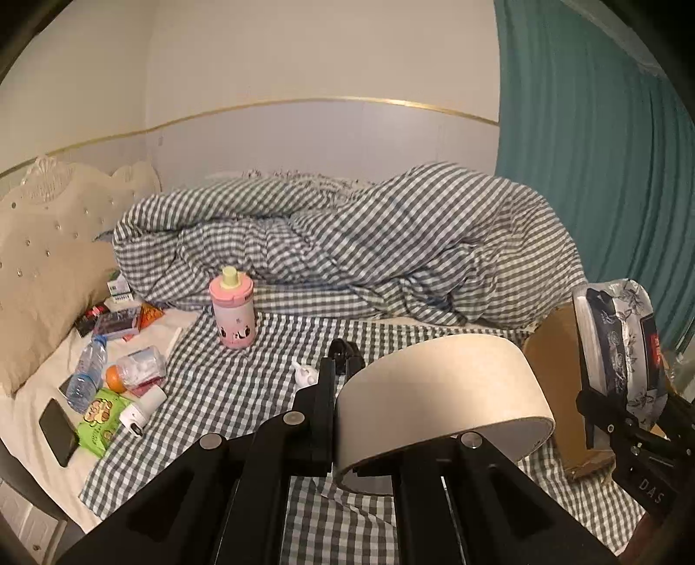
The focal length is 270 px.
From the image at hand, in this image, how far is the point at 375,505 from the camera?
25.5cm

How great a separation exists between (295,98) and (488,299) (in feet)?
4.111

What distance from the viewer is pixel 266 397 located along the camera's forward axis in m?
0.397

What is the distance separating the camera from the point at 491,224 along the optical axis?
0.493 metres

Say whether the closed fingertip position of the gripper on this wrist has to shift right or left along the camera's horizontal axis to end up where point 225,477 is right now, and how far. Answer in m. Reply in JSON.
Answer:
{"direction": "left", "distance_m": 0.031}

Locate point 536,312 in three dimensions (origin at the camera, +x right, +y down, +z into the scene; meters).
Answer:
(0.460, 0.033, 0.496)

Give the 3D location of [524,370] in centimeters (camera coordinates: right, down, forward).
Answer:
(6.3, 2.5, 7.2)

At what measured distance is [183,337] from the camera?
50.5cm

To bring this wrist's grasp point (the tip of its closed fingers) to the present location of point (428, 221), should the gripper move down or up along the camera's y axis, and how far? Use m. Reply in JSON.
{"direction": "up", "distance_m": 0.179}

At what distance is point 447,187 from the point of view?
46.4 cm

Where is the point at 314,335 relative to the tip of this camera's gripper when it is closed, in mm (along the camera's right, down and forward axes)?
(-46, 41, 411)

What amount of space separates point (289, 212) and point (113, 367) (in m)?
0.530

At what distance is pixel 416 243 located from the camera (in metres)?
0.501

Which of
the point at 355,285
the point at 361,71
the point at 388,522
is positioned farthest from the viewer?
the point at 361,71

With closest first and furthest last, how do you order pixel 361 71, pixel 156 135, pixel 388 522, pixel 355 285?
pixel 388 522 → pixel 355 285 → pixel 361 71 → pixel 156 135

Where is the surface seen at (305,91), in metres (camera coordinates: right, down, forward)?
(-0.156, -1.017, 1.025)

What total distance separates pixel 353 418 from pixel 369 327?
19.37 inches

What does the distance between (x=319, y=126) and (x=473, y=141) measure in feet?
2.557

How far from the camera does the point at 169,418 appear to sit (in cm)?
34.0

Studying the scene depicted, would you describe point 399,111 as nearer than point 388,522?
No

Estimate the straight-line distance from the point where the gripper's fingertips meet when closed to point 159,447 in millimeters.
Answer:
370

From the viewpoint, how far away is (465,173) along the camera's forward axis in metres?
0.490

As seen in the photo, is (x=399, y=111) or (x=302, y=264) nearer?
(x=302, y=264)

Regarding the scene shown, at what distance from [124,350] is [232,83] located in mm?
1370

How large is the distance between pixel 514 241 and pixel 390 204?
1.014ft

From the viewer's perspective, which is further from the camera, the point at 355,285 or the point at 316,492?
the point at 355,285

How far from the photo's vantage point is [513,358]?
0.245ft
